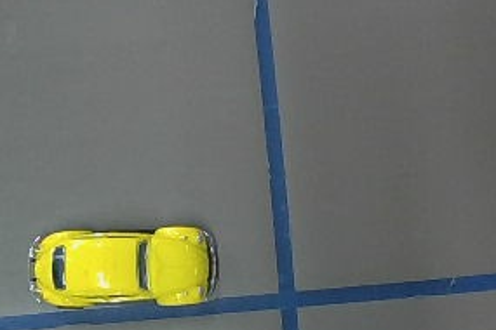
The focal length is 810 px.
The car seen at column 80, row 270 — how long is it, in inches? 4.4 inches
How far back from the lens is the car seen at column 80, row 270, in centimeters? 46.8 centimeters
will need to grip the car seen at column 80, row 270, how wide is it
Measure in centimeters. 4.1 centimeters
